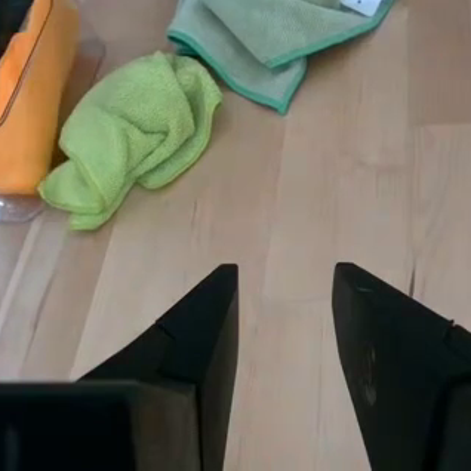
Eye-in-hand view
1. Find the distance between the lime green towel located at <138, 125> and the camera. A rough figure will do. Reply in plain English.
The depth of the lime green towel located at <138, 125> is 16 inches.
2. What is the true length of the lime green towel located at <138, 125>, not its size in pixels? A rough figure will do. Reply in plain English.
The real-world length of the lime green towel located at <138, 125> comes to approximately 7 inches.
3. what depth is the orange towel located at <3, 165> at
A rough figure will do. Reply in plain English.
The camera is separated from the orange towel located at <3, 165> by 17 inches.
